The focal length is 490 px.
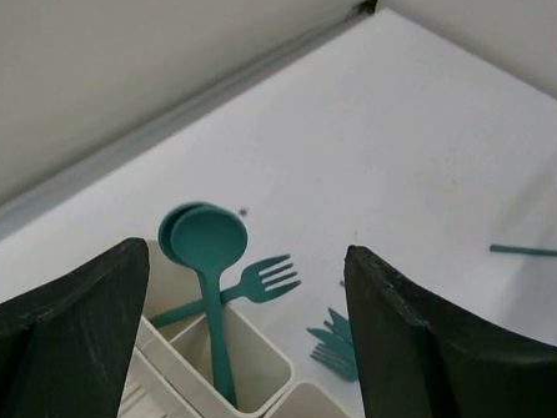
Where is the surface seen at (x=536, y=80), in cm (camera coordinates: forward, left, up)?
(79.2, -41.5, 20.7)

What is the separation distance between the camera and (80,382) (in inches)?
3.88

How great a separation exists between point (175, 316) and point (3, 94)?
303 mm

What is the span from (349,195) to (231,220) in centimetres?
34.9

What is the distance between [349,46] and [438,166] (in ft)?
0.88

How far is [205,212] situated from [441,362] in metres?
0.20

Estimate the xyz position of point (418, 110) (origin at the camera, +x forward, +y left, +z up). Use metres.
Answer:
(0.713, -0.203, 0.143)

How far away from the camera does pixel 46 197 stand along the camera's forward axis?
541 mm

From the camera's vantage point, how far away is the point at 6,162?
0.51 m

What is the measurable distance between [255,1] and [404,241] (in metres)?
0.37

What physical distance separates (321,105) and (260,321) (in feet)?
1.11

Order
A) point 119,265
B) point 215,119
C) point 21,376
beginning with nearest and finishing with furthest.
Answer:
1. point 21,376
2. point 119,265
3. point 215,119

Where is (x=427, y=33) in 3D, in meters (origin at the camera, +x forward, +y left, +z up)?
(0.845, -0.257, 0.304)

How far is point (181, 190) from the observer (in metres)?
0.57

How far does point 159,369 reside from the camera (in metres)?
0.30

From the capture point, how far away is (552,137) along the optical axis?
0.71 m

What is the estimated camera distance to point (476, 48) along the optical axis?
829 millimetres

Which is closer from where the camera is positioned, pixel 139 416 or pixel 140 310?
pixel 140 310

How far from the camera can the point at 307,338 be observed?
1.565 ft

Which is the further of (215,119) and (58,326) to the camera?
(215,119)

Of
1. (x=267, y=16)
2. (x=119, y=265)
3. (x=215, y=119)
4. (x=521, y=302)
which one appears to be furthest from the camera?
(x=267, y=16)

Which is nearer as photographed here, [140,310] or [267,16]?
[140,310]

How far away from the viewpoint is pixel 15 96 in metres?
0.47
